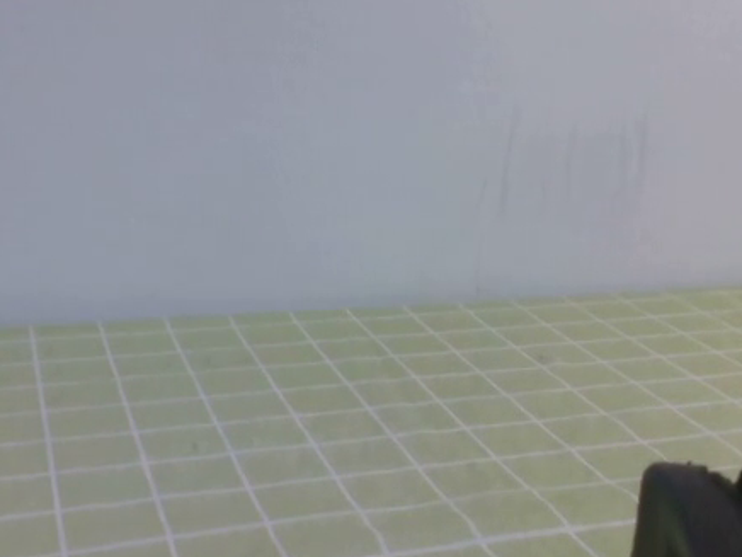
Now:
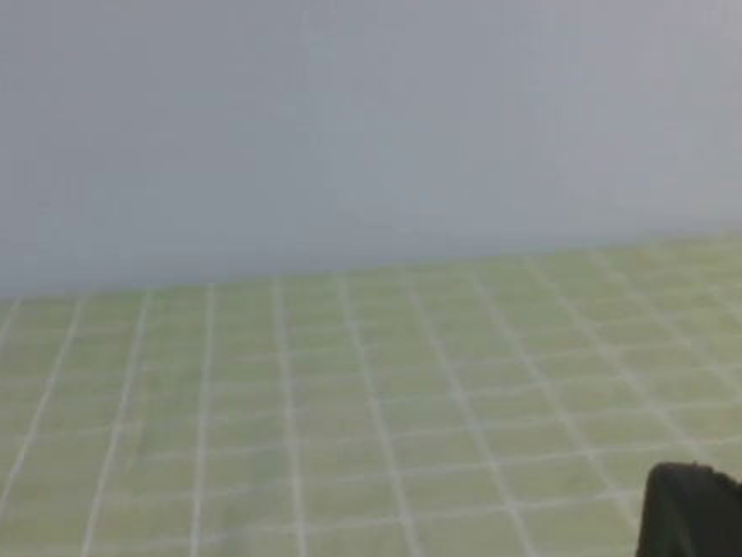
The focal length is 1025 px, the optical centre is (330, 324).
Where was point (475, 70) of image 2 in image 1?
[178, 130]
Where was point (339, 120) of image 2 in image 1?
[33, 169]
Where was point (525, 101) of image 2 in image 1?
[227, 164]
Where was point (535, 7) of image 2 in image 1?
[237, 74]
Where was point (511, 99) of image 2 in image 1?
[213, 162]
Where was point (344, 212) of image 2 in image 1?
[37, 264]
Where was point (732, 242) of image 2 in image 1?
[418, 311]
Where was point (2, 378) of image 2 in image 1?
out of view
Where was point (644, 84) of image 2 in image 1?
[340, 157]
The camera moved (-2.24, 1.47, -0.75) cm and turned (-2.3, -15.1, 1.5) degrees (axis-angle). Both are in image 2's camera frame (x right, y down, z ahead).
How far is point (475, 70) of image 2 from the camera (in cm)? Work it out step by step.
Same point in image 1: (178, 130)
Lens distortion: small
With the camera's turn undone = (178, 130) rotated by (2.3, 15.1, -1.5) degrees = (444, 88)
Shift in x = 444 − 475 = -31 px
Pixels from centre = 444 − 330 = 114 px
Depth = (focal length × move right − pixels from centre × move ahead) ÷ shift = (1025 × (-2.24) − 114 × (-0.75)) ÷ (-31) = (-2296 − (-85.5)) ÷ (-31) = -2210.5 ÷ (-31) = 71.3 cm
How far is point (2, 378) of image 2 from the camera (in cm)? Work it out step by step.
Same point in image 1: out of view, so can't triangulate
Estimated depth ≈ 64.4 cm
